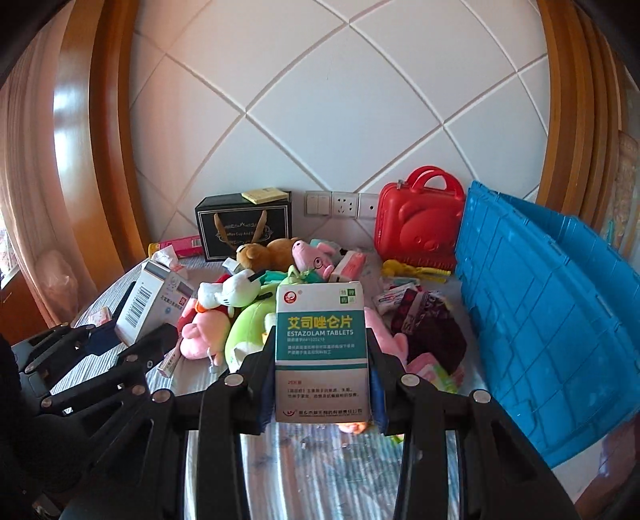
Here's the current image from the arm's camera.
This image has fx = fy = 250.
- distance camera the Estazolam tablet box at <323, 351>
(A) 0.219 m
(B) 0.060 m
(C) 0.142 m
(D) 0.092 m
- D
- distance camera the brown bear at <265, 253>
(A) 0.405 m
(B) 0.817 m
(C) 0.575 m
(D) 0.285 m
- C
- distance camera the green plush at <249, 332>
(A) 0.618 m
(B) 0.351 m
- B
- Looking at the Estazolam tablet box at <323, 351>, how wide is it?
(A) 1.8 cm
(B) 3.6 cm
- B
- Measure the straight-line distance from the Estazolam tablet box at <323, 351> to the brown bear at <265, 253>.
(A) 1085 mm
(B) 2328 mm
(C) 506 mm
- C
